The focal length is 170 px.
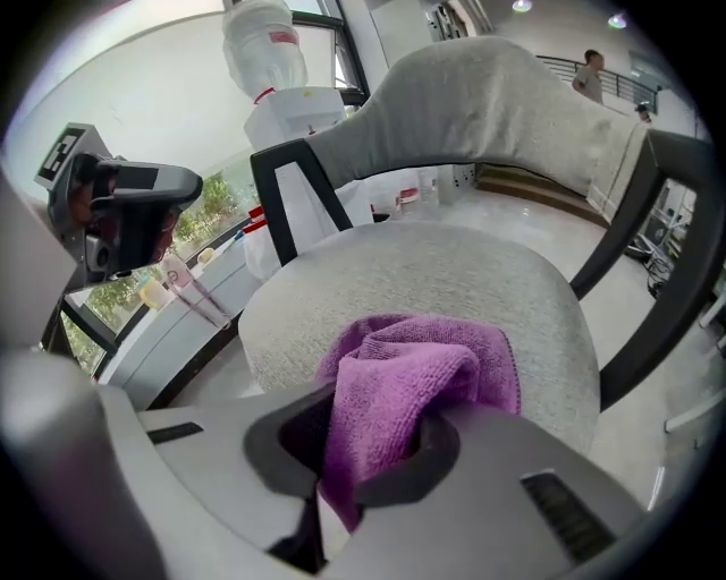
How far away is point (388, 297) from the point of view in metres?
0.181

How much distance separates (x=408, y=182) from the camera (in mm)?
1074

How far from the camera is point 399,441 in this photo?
65 millimetres

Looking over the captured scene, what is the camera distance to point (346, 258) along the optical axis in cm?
25.8

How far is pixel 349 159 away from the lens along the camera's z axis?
11.85 inches

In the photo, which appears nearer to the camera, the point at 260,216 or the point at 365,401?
the point at 365,401

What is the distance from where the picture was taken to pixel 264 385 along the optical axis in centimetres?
14.7

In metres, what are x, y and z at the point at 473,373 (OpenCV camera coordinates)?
(0.061, 0.042, 0.076)

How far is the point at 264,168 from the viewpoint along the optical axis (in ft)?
0.736

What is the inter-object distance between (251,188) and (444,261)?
1314mm

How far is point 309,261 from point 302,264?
0.51 inches

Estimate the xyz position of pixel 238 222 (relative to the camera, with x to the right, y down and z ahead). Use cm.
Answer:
(-77.7, -46.3, 92.9)

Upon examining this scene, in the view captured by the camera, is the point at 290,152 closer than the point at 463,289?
No

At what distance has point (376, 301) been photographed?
0.180 meters

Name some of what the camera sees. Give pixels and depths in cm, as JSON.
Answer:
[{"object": "cloth", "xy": [415, 368], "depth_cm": 7.8}, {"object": "seat", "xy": [430, 276], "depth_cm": 18.8}]

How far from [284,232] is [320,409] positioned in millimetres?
302

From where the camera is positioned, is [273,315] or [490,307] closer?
[490,307]

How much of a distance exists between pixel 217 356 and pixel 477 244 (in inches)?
48.71
